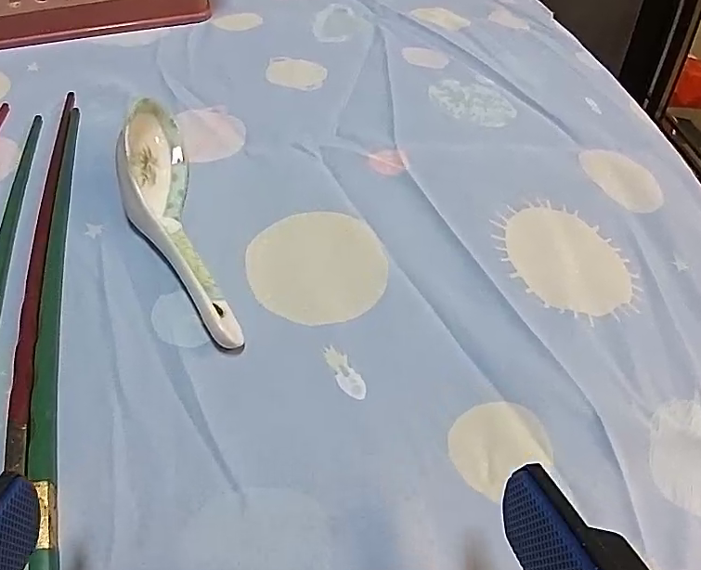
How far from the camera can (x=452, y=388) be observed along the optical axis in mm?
179

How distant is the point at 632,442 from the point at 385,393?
0.288 feet

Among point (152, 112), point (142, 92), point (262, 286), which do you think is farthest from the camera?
point (142, 92)

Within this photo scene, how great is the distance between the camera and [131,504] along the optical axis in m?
0.138

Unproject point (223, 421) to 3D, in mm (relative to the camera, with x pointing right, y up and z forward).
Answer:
(-36, -39, 160)

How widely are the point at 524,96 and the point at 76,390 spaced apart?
29.2 cm

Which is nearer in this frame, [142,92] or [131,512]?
[131,512]

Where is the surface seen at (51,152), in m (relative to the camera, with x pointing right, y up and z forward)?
(-0.136, 0.063, 0.236)

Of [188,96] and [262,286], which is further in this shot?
[188,96]

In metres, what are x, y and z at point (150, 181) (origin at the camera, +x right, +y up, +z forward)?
(-0.075, 0.040, 0.209)

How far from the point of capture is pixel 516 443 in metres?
0.168

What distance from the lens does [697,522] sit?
0.155 m

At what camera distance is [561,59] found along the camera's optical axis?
0.381 meters

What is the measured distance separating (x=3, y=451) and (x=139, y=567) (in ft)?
0.180

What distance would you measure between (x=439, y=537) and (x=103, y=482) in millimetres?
94

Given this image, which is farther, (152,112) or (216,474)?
(152,112)

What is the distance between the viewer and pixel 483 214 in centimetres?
24.1

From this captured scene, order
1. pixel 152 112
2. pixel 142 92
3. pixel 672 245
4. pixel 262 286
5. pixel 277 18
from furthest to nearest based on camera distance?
pixel 277 18
pixel 142 92
pixel 672 245
pixel 152 112
pixel 262 286

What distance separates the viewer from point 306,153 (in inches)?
9.96

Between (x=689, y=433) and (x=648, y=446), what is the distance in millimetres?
23

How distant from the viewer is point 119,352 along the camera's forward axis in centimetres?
17.1

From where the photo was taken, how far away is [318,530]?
0.142 metres

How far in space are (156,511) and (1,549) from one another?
5.8 centimetres
